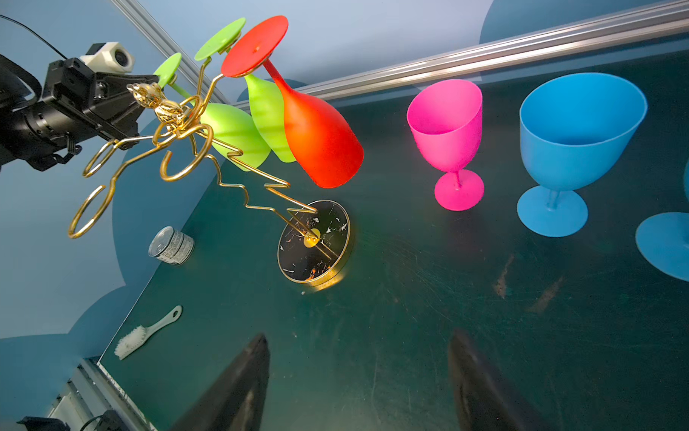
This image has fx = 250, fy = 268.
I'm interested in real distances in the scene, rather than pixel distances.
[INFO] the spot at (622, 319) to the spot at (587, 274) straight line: 4.8cm
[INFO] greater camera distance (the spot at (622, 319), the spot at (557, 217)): The spot at (557, 217)
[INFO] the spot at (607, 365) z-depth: 24.9cm
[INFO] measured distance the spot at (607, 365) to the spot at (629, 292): 7.6cm
